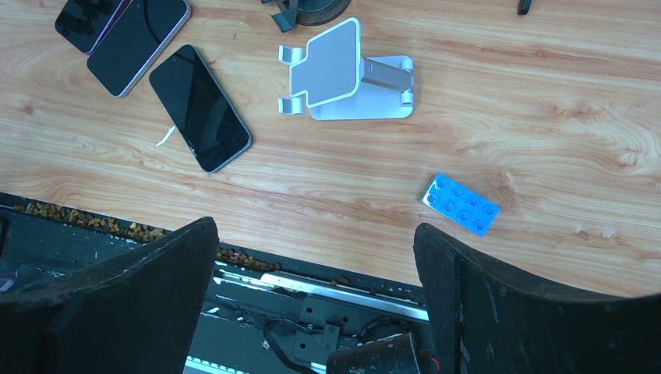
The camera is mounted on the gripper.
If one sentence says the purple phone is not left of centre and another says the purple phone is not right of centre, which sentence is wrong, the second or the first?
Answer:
the first
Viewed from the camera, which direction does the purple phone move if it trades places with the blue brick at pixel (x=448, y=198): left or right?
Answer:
right
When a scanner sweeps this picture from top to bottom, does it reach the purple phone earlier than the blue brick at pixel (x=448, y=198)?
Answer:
yes
